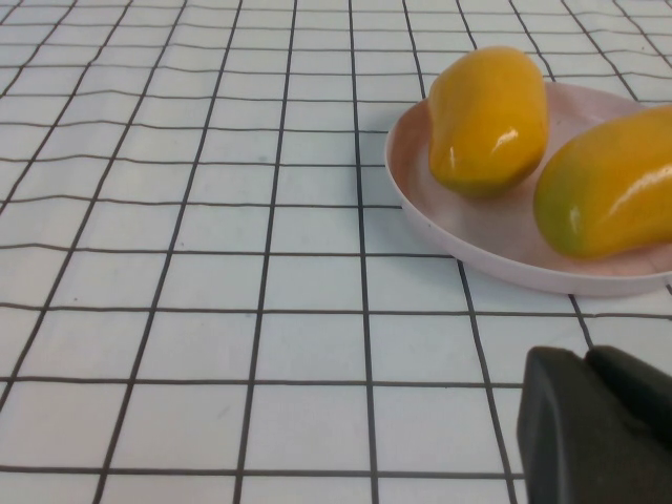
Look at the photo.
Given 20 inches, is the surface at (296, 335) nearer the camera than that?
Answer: yep
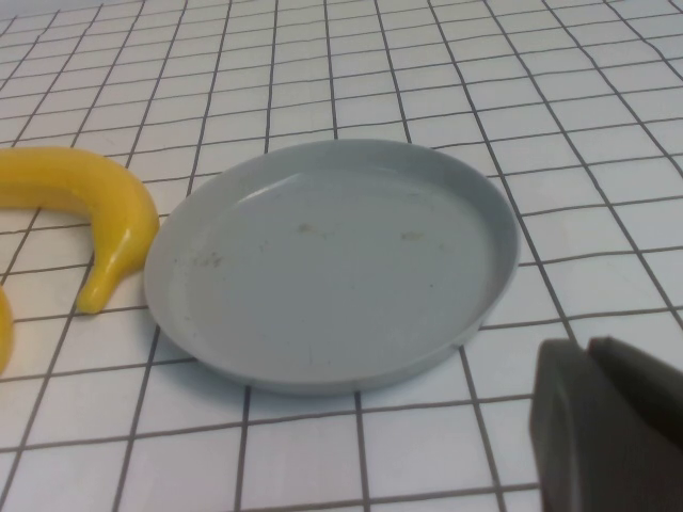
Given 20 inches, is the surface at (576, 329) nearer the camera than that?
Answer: yep
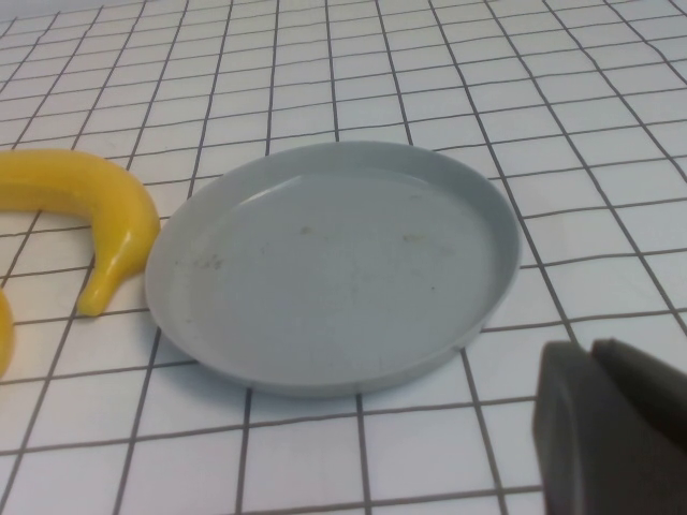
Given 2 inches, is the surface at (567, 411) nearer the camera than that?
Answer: nope
